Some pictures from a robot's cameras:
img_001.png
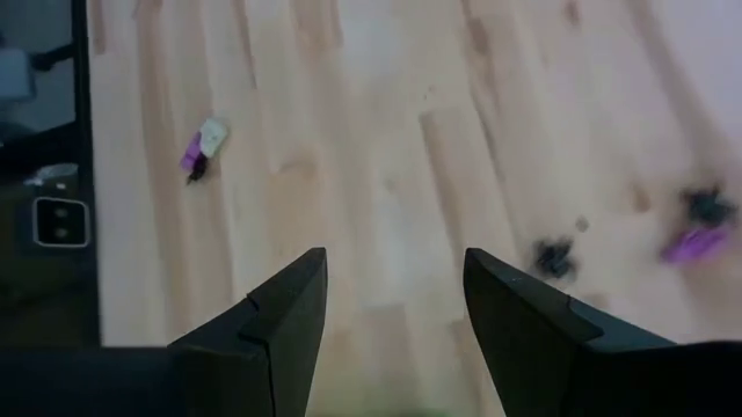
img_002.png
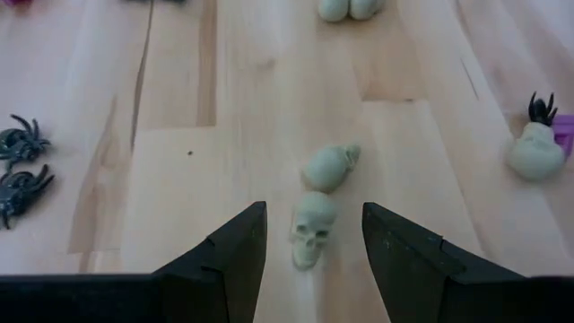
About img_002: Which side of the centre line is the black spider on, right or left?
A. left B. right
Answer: A
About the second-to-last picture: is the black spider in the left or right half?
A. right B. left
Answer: A
